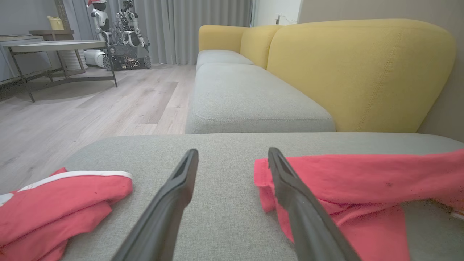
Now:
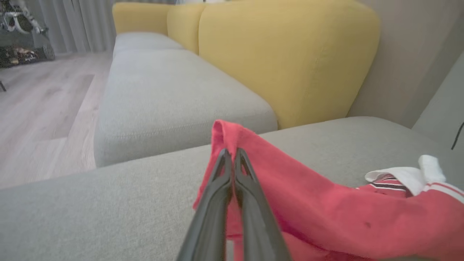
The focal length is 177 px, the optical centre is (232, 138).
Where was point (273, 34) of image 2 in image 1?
[340, 51]
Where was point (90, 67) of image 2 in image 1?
[175, 76]
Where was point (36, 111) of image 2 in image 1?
[137, 103]
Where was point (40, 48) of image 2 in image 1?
[142, 58]
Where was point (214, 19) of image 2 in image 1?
[286, 38]
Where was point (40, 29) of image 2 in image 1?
[144, 44]
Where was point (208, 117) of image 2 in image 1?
[273, 115]
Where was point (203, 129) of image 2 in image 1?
[267, 124]
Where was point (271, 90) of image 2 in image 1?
[333, 101]
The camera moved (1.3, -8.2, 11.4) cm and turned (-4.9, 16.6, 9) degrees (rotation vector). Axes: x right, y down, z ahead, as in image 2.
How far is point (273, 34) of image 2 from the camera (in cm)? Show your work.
In image 1: (340, 51)
Lens distortion: small
With the camera's turn undone = (340, 51) rotated by (4.9, -16.6, -9) degrees = (268, 31)
Disparity in x = 268 − 273 = -5 px, too small to triangulate
Depth by eye ≈ 63.8 cm
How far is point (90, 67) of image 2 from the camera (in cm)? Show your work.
In image 1: (175, 76)
Lens distortion: too large to triangulate
Depth by eye ≈ 200.3 cm
